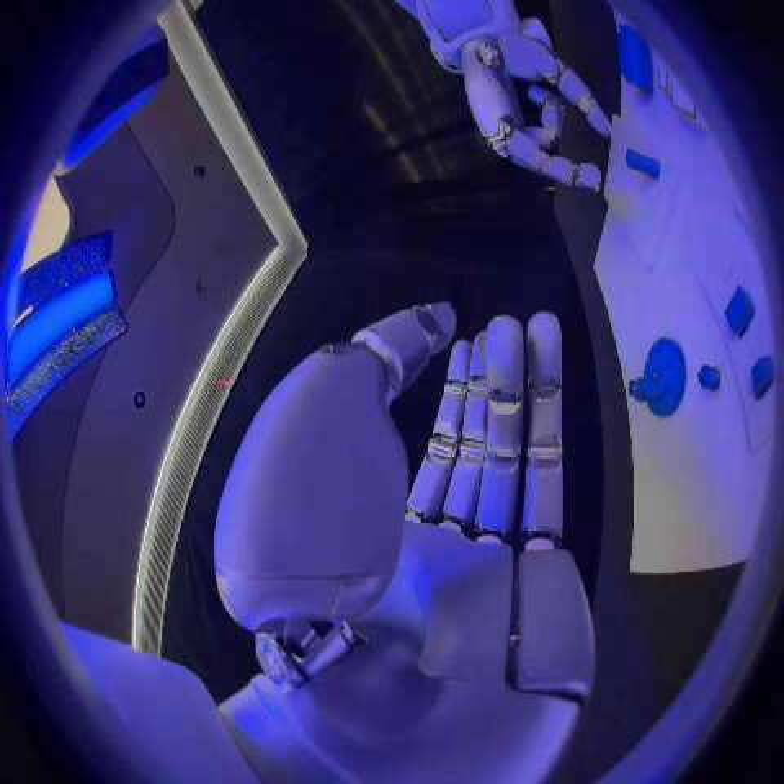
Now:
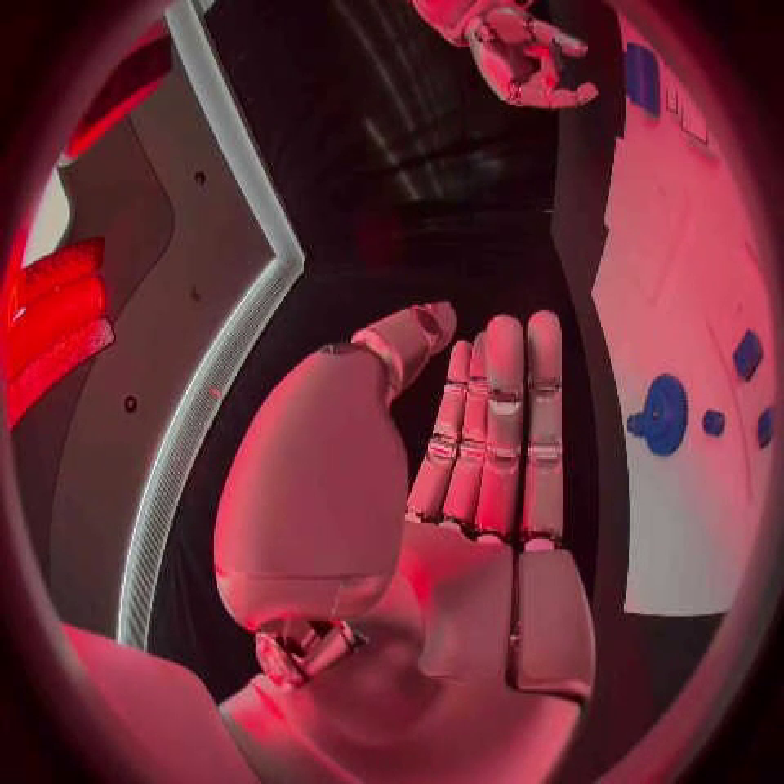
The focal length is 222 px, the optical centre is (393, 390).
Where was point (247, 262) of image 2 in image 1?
[250, 251]
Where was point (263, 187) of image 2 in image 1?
[263, 176]
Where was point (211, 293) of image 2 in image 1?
[215, 284]
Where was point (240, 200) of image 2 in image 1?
[241, 190]
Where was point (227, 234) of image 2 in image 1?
[229, 225]
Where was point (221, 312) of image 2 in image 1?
[225, 303]
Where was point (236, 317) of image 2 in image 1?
[240, 307]
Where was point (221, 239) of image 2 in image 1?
[223, 230]
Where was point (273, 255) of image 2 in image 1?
[276, 243]
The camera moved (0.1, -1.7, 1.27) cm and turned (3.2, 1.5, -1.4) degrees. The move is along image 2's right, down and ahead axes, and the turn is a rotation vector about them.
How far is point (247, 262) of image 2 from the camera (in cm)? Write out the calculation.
Same point in image 1: (250, 251)
Lens distortion: too large to triangulate
Depth by eye ≈ 144.9 cm
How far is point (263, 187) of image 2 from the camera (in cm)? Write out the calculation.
Same point in image 1: (263, 176)
Lens distortion: too large to triangulate
Depth by eye ≈ 130.3 cm
